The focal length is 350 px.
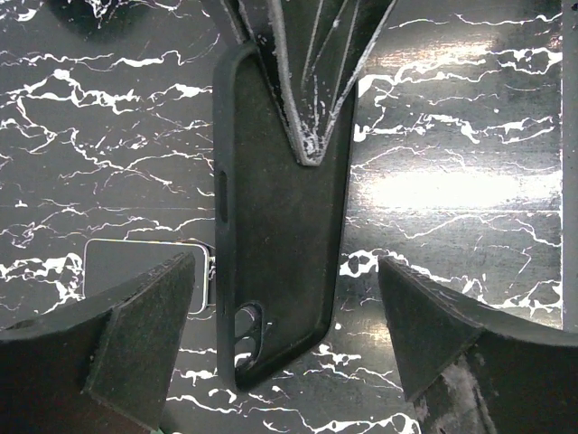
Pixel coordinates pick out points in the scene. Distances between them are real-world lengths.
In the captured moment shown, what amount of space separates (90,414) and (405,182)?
1.016 ft

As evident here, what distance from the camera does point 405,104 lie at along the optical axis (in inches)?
13.13

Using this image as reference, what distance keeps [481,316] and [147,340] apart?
0.09m

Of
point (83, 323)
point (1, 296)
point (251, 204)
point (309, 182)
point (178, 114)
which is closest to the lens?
point (83, 323)

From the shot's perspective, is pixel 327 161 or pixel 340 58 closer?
pixel 340 58

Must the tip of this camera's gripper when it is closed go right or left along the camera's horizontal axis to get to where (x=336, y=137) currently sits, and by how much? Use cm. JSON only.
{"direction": "right", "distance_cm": 2.4}

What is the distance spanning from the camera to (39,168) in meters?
0.41

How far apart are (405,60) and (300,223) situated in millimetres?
252

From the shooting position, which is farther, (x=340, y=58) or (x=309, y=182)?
(x=309, y=182)

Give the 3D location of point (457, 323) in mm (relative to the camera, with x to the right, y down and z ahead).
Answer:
(38, 24, 80)

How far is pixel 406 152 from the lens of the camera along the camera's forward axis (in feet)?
1.09

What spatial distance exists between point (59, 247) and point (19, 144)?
5.31 inches

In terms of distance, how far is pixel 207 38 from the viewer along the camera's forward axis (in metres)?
0.37

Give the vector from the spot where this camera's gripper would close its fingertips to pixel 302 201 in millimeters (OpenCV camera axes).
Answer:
(7, -28, 13)

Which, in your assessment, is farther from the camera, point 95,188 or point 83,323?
point 95,188

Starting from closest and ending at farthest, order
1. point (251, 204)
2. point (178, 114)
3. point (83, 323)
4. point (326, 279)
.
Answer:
point (83, 323)
point (251, 204)
point (326, 279)
point (178, 114)

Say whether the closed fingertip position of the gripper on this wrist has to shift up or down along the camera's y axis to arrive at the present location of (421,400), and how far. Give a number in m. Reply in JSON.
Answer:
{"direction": "down", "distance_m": 0.032}

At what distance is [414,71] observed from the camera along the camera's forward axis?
13.09 inches

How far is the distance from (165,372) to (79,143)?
37.4cm

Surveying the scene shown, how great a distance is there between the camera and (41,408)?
0.06 metres

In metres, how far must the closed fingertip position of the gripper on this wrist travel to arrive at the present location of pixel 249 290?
0.02

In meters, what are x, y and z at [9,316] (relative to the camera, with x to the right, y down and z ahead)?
(-0.334, 0.114, 0.414)

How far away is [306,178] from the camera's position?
16.2 cm

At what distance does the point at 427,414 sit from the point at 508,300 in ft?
0.89

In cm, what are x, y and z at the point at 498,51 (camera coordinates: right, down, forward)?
(19.1, -15.5, 31.9)

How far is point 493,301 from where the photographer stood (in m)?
0.32

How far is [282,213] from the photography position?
15.4 centimetres
